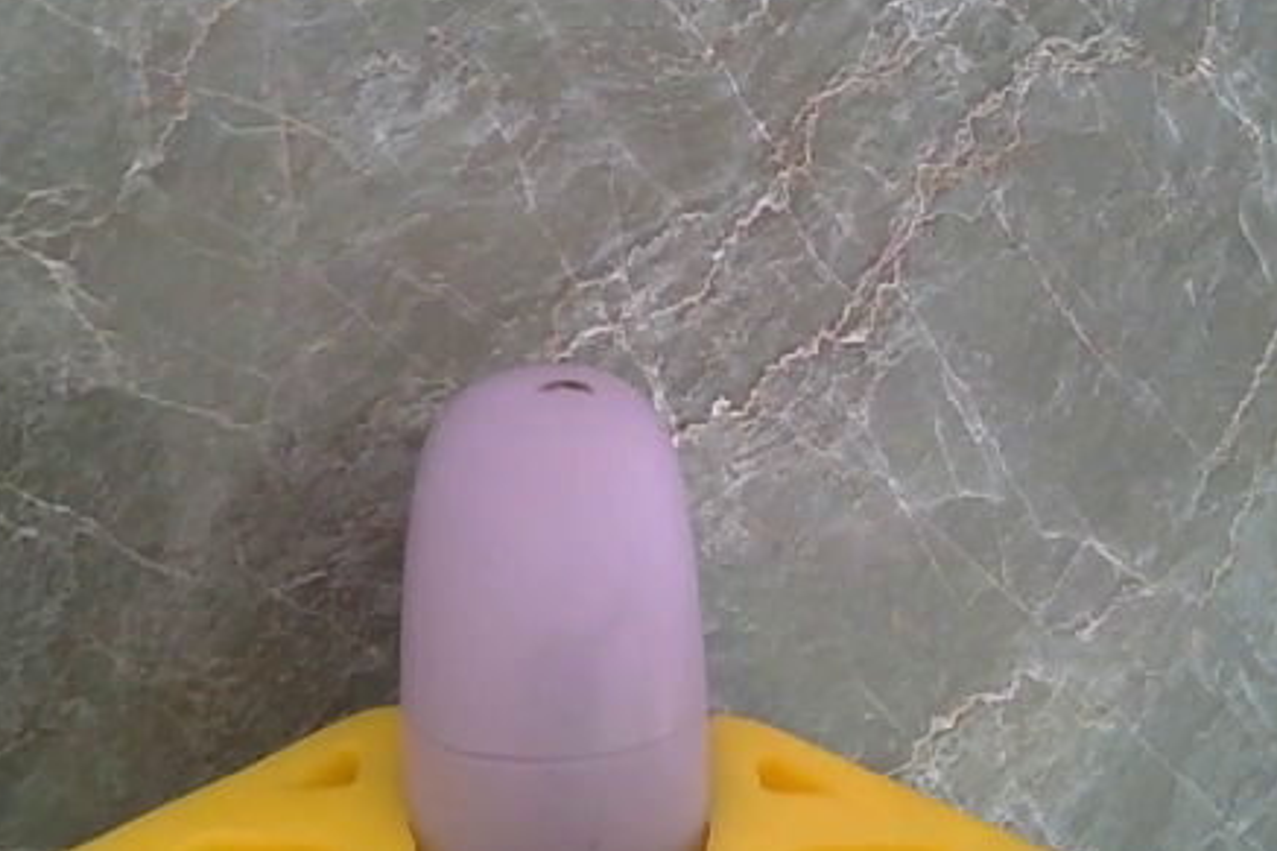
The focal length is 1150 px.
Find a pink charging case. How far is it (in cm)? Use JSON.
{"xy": [556, 732], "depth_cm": 6.6}
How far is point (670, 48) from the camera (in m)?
0.136
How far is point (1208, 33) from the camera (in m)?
0.180
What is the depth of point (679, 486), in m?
0.080
